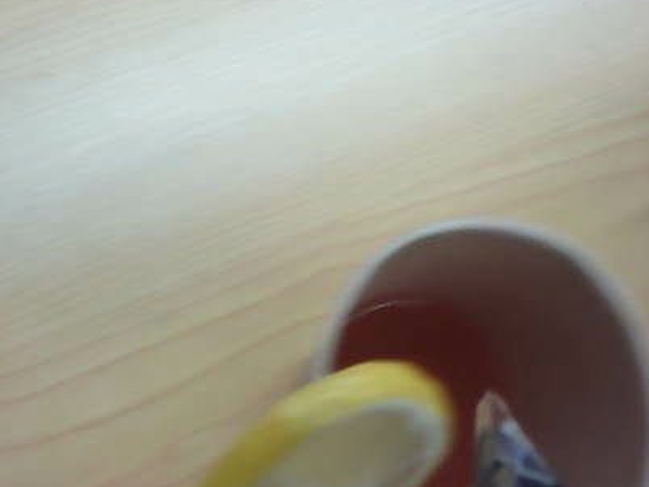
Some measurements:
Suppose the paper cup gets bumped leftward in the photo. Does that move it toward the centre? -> Yes
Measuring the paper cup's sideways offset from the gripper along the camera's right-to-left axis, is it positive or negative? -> Negative
